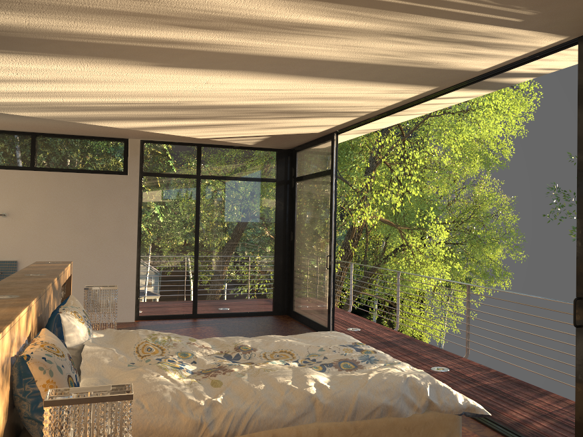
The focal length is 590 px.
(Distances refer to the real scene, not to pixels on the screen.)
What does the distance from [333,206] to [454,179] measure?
14.7m

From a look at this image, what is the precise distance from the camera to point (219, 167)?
862 cm

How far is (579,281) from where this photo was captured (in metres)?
3.19

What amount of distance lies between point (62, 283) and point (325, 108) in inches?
98.5

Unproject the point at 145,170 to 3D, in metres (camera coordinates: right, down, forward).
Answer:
(-2.01, -0.67, 8.33)

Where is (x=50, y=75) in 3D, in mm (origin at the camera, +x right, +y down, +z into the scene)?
(-1124, -673, 2859)

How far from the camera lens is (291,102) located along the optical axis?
4.43m

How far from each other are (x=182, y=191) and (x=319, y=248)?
88.9 inches

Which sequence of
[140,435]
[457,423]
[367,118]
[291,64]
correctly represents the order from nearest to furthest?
[140,435] → [457,423] → [291,64] → [367,118]

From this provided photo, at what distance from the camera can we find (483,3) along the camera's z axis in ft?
7.81

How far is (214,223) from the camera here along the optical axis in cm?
859

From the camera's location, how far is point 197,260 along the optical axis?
8519 mm

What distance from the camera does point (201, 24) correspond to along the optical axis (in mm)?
2292

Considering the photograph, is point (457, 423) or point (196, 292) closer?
point (457, 423)

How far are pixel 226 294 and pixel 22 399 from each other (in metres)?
6.22

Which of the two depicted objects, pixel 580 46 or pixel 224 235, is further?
pixel 224 235

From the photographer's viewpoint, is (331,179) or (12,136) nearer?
(331,179)

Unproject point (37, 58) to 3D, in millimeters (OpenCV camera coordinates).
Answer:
(-1057, -669, 2550)

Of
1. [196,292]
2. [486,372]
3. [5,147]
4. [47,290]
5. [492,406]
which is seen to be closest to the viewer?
[47,290]

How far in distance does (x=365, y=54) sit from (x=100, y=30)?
55.4 inches

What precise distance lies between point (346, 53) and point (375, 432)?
6.18 feet

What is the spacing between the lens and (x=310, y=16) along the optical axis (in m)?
2.33

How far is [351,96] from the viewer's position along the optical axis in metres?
4.47
